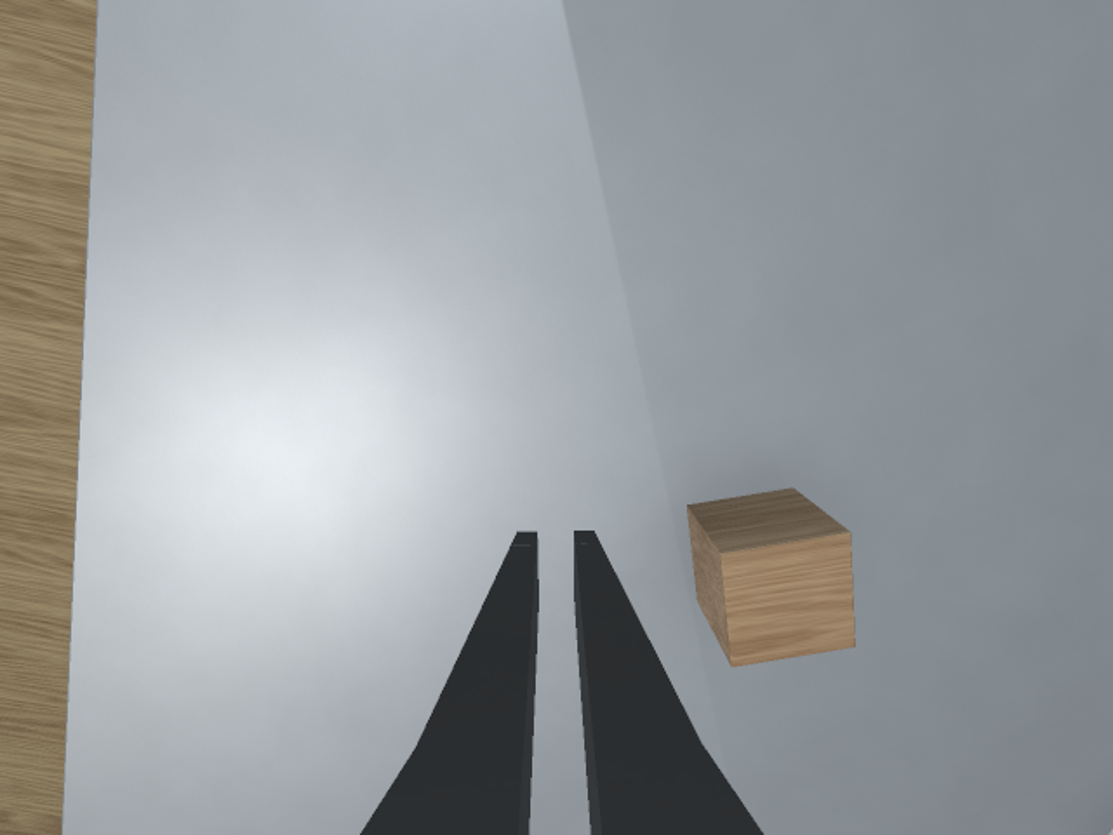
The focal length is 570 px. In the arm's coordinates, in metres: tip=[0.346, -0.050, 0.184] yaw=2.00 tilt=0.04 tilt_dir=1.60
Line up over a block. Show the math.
Block: pixel (773, 576)
Spot straight below the gripper: (544, 434)
Offset right in the image ≈ 0.080 m
Offset up in the image ≈ -0.042 m
Image right, in the arm's axes = (cos(yaw), sin(yaw)) = (cos(2.00), sin(2.00)) = (-0.416, 0.909)
Image up, in the arm's axes = (-sin(yaw), cos(yaw)) = (-0.909, -0.416)
Move = offset right × image right + offset up × image up = 0.080 × (-0.416, 0.909) + (-0.042) × (-0.909, -0.416) = (0.005, 0.090) m
New position = tip + move = (0.346, -0.050) + (0.005, 0.090) = (0.351, 0.040) m
Length of the move = √(0.005² + 0.090²) = 0.090 m
Already lined up (within 0.02 m)? 0.090 ≥ 0.02, so no
